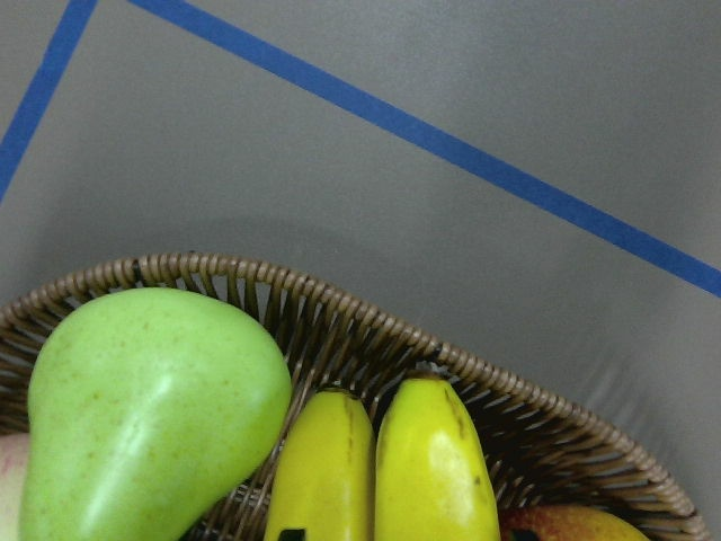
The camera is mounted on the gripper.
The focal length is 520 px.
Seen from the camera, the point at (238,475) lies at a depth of 15.6 cm.
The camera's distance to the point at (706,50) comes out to 21.8 cm.
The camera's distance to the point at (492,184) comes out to 21.7 cm.
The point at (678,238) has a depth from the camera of 22.1 cm.
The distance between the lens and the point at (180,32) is 21.1 cm.
